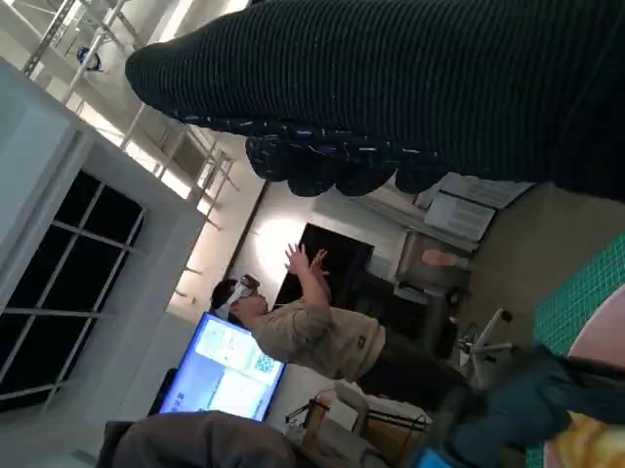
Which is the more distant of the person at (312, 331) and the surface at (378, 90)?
the person at (312, 331)

